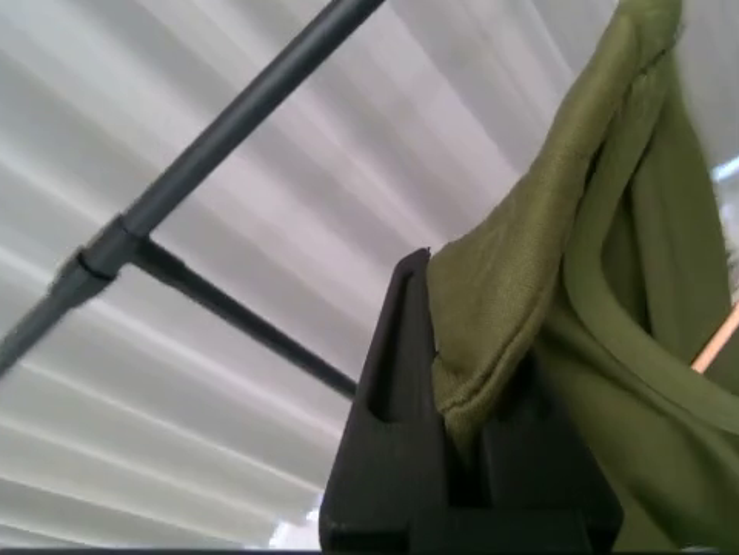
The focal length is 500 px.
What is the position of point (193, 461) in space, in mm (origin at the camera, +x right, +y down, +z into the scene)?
(-501, 529, 1453)

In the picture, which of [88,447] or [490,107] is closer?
[490,107]

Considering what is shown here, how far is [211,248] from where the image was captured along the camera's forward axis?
1.119 metres

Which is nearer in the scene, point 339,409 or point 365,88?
point 365,88

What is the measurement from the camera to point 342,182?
109.4 centimetres

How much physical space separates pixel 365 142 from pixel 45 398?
3.195 feet

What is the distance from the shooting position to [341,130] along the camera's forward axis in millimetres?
1022

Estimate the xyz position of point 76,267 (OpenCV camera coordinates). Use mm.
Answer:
(-239, -8, 421)

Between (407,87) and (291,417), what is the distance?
970 millimetres

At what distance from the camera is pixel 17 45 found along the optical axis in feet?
2.785

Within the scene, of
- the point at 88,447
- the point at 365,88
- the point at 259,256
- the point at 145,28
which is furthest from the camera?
the point at 88,447

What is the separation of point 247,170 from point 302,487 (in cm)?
107.4

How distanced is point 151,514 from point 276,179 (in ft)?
3.679

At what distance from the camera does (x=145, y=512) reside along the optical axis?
4.967ft

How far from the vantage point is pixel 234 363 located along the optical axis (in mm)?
1309

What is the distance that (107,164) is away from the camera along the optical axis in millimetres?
984

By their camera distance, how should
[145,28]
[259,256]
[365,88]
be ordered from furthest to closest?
[259,256]
[365,88]
[145,28]

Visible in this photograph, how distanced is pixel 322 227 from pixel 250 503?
98.2 cm

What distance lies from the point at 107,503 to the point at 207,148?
1447 mm

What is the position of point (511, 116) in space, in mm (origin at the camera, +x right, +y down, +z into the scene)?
(318, -357, 1090)

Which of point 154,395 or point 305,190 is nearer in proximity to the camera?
point 305,190

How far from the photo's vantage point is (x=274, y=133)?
1.009 meters

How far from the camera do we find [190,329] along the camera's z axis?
1.221 metres
